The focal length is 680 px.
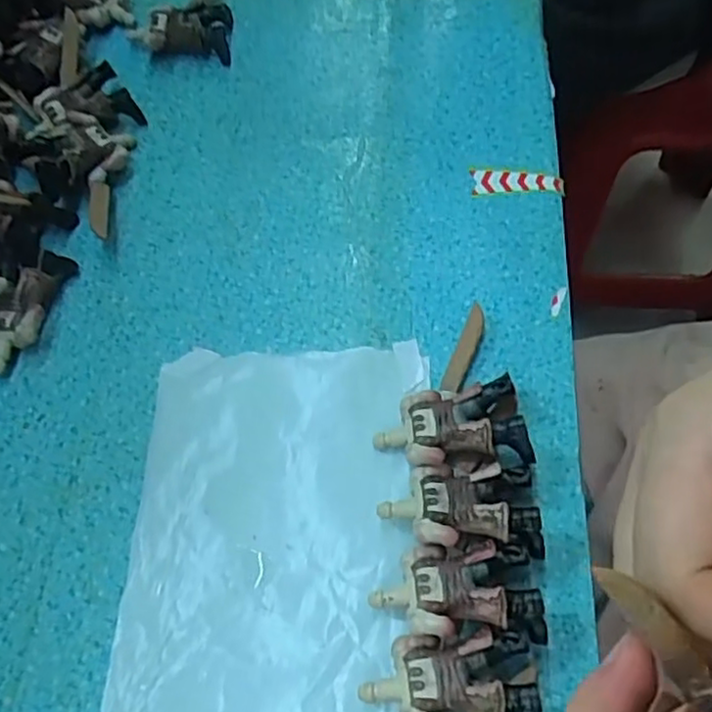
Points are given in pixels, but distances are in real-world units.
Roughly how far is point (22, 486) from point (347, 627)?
147 millimetres

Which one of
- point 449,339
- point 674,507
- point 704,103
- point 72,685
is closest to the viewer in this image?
point 674,507

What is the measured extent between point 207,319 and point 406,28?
21.5 centimetres

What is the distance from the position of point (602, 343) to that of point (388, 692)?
319mm

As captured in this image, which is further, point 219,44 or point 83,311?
point 219,44

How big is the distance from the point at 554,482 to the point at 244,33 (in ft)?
1.006

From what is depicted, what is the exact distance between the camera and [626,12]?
0.603 metres

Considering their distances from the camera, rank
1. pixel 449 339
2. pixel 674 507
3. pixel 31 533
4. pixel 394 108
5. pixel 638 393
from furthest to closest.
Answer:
1. pixel 638 393
2. pixel 394 108
3. pixel 449 339
4. pixel 31 533
5. pixel 674 507

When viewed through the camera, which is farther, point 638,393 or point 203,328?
point 638,393

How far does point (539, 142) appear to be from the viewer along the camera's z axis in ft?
1.193

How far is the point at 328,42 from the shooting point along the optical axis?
0.400 m

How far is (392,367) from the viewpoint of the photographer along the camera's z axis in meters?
0.305

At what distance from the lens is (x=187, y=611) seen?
0.846ft

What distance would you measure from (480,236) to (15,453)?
232 mm

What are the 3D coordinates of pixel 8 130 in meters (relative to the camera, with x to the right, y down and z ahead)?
(-0.178, -0.115, 0.359)

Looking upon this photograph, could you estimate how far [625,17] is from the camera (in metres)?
0.606

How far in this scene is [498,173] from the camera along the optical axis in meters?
0.352

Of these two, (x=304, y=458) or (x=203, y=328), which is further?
(x=203, y=328)

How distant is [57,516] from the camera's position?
278 mm

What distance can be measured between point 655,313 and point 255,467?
87.5 cm

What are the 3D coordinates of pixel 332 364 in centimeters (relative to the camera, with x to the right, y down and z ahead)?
(-1.0, 0.4, 30.6)

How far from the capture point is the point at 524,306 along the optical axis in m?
0.317

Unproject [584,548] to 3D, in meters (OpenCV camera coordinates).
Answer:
(0.090, 0.076, 0.264)
